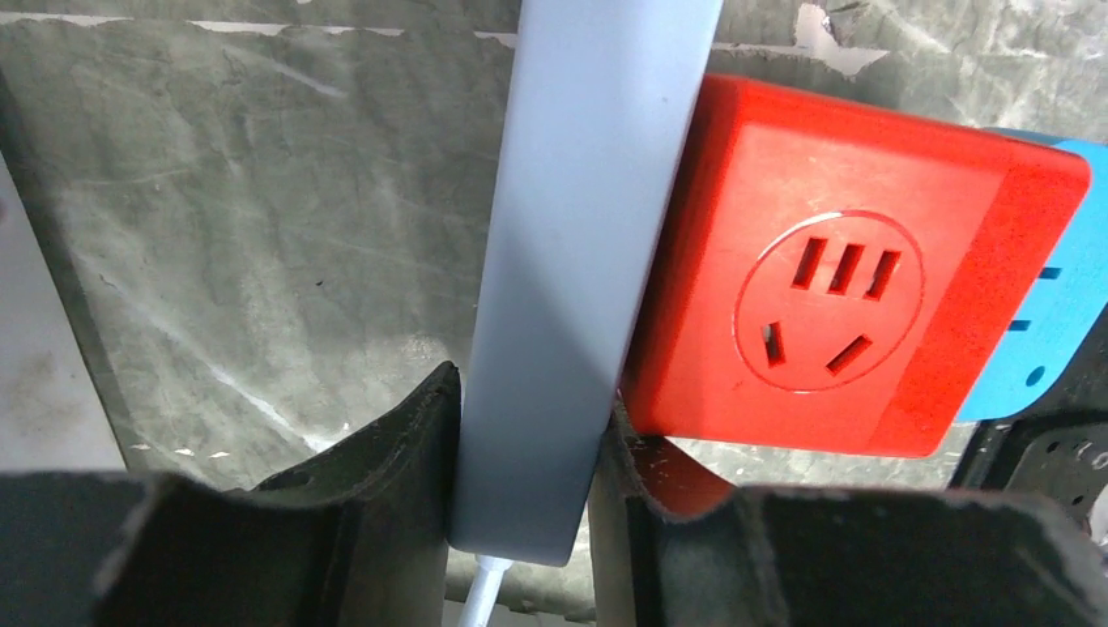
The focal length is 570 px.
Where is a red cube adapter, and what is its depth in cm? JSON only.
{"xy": [866, 221], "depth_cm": 8.3}
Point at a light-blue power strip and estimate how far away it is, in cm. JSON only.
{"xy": [1068, 297], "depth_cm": 12.5}
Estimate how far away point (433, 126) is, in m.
0.14
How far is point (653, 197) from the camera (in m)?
0.08
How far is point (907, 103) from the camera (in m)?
0.17
